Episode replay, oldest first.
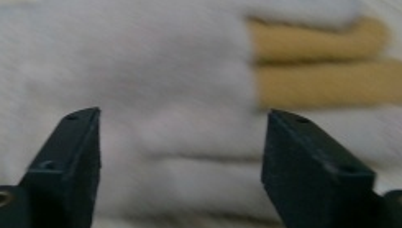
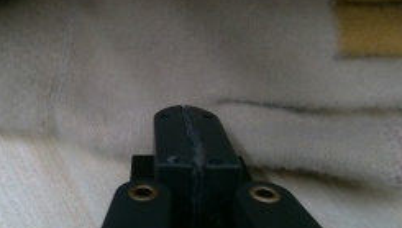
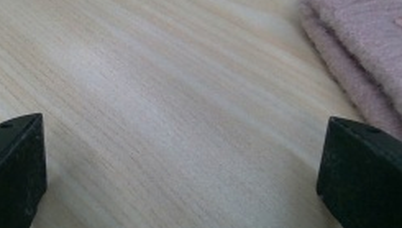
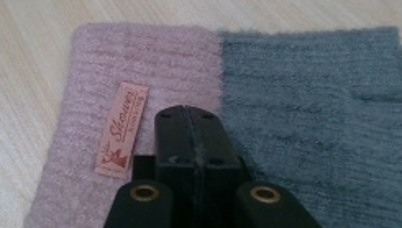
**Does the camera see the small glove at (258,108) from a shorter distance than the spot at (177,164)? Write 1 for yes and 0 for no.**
0

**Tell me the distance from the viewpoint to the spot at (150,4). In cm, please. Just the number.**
14.7

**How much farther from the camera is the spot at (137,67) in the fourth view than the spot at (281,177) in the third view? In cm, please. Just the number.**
2.4

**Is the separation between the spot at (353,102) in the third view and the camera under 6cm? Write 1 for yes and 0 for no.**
0

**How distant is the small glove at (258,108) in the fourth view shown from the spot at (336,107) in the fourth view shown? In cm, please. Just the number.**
2.6

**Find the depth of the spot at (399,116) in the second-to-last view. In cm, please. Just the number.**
11.2

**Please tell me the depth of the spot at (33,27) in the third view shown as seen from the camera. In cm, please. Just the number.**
12.4

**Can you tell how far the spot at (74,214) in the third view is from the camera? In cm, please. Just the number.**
9.6

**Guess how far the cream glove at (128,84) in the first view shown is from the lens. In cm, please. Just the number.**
12.7

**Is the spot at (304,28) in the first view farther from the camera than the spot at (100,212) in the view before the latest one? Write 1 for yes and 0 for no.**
1

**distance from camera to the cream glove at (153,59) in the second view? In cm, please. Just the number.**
11.2

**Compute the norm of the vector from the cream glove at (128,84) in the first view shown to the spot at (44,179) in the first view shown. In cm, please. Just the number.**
6.8

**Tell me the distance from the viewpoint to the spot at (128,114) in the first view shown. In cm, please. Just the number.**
13.1

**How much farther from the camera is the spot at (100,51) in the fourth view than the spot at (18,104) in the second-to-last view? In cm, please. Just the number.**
2.8

